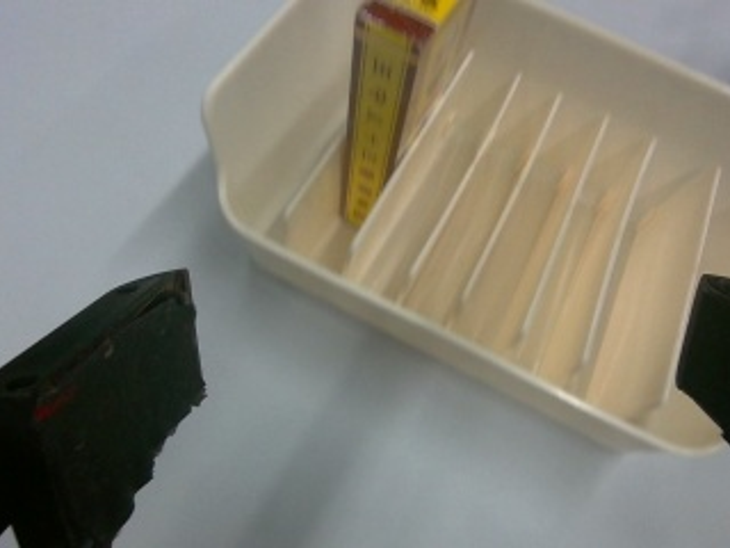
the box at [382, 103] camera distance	17.6 cm
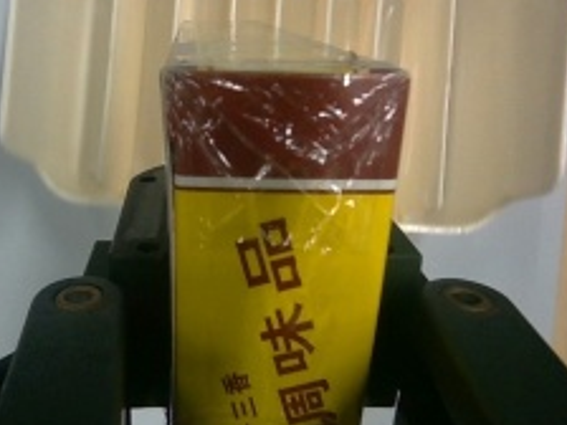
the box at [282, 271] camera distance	7.1 cm
